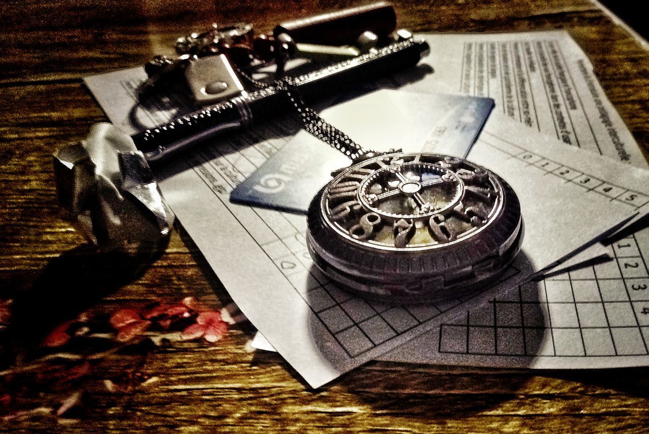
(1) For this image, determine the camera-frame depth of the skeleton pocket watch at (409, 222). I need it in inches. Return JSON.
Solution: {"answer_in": 8.1}
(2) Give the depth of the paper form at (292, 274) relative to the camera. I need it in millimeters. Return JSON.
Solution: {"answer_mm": 218}
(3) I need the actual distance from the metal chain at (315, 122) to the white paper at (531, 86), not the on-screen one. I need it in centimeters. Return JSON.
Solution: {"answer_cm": 8.4}
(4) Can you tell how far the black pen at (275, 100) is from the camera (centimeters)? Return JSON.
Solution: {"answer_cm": 29.0}
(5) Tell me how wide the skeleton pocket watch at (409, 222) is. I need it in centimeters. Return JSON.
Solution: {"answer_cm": 5.2}
